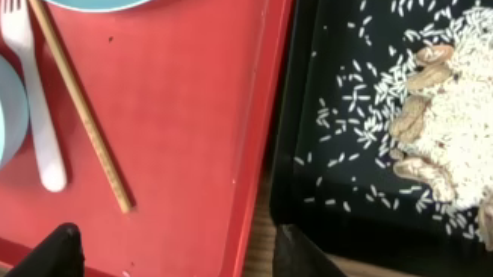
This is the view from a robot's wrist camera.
Operator: Tell me how far the end effector's fingertips are from the red tray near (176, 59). No need to be exact.
Robot: 24 cm from the fingertips.
